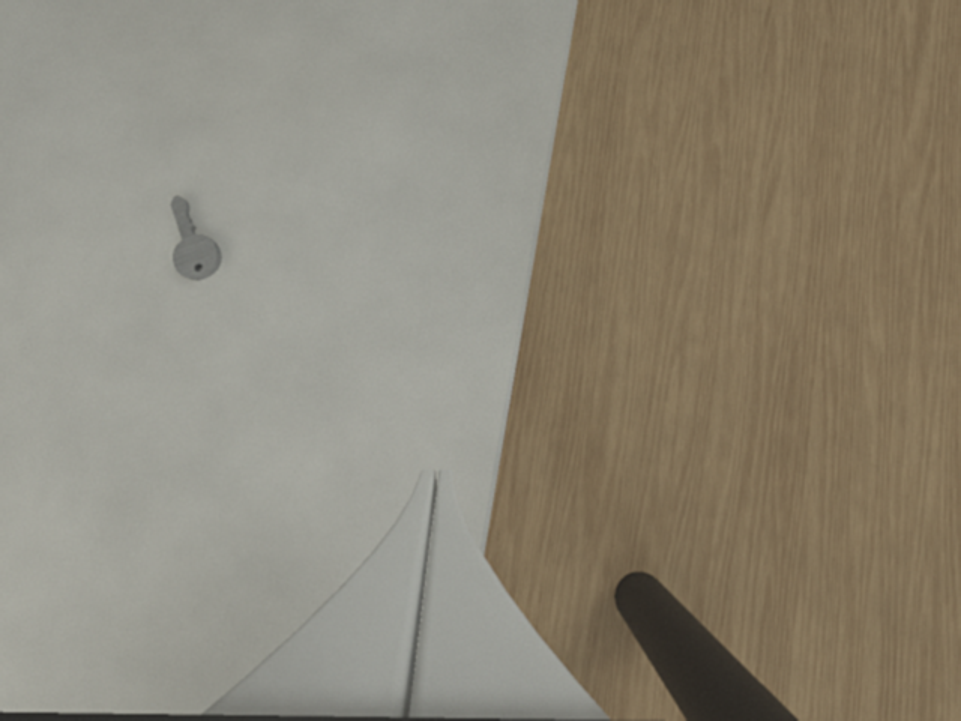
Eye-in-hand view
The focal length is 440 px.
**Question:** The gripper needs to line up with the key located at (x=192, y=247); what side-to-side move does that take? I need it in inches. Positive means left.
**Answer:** 4.9

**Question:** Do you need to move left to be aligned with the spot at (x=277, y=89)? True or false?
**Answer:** True

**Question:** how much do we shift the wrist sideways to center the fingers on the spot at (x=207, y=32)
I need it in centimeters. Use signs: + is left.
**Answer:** 13.1

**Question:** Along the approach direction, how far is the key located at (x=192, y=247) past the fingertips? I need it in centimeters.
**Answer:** 13.2

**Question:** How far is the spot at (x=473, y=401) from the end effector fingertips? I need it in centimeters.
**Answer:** 9.8

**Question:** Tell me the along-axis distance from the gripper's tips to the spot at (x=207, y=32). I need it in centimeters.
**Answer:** 21.1

